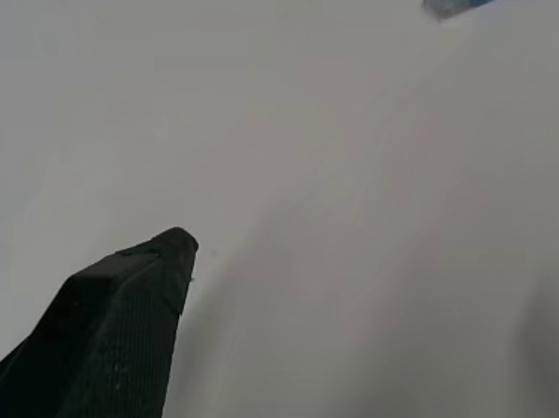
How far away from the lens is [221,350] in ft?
0.445

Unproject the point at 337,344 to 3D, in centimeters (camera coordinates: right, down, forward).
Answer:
(1.3, 3.1, 13.4)

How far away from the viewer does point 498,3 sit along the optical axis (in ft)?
0.606

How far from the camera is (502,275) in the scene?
0.444 feet

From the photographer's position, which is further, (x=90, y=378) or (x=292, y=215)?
(x=292, y=215)

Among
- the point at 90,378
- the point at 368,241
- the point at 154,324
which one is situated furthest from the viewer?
the point at 368,241

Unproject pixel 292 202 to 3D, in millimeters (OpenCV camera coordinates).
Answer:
(4, -2, 156)

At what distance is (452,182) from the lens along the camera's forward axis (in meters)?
0.153

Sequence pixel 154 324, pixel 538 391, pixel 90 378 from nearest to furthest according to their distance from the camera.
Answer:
pixel 90 378 → pixel 154 324 → pixel 538 391

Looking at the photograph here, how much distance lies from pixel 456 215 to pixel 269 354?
2.28 inches

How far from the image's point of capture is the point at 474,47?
0.583ft

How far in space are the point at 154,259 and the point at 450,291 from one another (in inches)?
2.98

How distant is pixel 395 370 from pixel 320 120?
0.248 ft

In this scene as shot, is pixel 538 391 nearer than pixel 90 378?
No

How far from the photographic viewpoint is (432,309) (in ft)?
0.441

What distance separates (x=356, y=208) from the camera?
15.3 centimetres

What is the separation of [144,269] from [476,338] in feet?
0.260

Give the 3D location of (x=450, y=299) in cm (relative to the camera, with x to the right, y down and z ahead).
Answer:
(4.0, 2.1, 13.5)

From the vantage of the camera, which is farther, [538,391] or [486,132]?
[486,132]

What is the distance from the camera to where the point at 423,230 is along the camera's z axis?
0.480ft

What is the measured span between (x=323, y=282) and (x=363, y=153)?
41mm

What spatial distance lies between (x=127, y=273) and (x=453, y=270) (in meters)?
0.085

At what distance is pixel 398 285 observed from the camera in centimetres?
13.9
